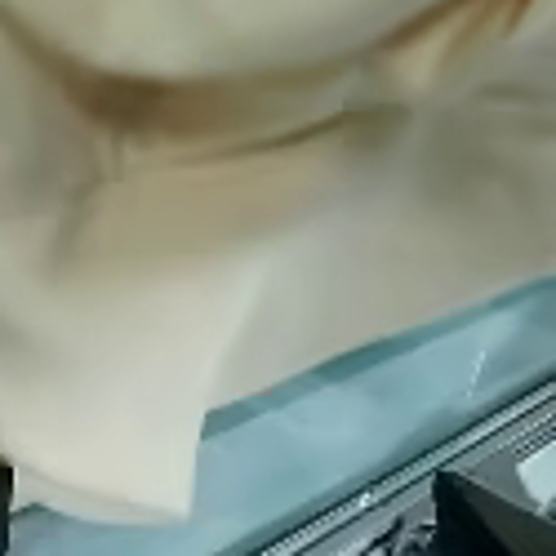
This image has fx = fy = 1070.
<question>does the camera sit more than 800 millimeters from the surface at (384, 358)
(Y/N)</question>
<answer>N</answer>
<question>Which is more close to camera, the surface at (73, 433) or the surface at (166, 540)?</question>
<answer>surface at (73, 433)</answer>
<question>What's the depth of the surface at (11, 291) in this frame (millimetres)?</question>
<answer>178</answer>
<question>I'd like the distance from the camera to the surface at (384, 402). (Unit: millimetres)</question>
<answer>354</answer>
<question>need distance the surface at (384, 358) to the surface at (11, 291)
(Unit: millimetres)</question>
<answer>181</answer>
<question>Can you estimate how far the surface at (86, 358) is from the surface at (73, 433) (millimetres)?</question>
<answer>15</answer>
